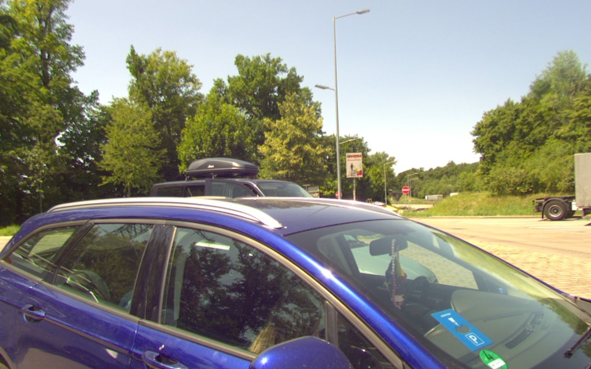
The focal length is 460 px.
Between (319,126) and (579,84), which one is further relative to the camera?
(579,84)

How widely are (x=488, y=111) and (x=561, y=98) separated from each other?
769cm

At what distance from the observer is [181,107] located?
5068cm

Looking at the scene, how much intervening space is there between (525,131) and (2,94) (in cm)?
4429

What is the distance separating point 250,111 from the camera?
2863 inches

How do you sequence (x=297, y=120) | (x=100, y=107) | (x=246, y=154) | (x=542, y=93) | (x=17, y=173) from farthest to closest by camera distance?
(x=542, y=93) > (x=100, y=107) > (x=246, y=154) > (x=17, y=173) > (x=297, y=120)

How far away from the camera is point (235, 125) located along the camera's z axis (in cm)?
3582

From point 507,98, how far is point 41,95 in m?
44.3

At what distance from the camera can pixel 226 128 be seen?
3510 centimetres

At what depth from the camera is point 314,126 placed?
24745mm

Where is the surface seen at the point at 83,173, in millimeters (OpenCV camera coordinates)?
(-19694, -989, 41370)

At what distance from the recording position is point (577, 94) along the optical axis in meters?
46.0

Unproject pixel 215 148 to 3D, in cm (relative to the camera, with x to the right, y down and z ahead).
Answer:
(-605, -265, 3419)

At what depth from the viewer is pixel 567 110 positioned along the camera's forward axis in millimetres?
40732

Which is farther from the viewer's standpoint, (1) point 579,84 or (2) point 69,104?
(1) point 579,84

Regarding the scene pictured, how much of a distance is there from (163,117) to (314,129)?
80.2 ft

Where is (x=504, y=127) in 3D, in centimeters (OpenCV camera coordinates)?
(2099, -551, 4757)

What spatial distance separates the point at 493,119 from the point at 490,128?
1013 mm

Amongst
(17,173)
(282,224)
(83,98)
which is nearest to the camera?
(282,224)

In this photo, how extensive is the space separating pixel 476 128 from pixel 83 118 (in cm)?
3989

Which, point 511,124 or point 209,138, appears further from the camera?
point 511,124

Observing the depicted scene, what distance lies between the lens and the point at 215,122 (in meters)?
34.9

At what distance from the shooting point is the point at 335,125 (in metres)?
27.4
